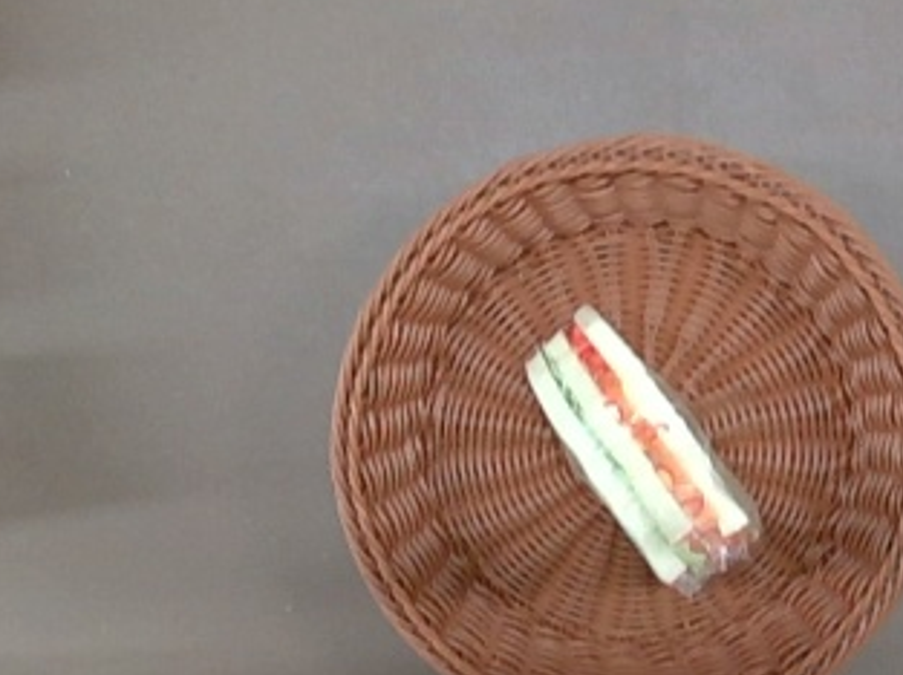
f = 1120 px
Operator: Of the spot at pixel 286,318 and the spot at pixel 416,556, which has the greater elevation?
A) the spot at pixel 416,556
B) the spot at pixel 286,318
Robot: A
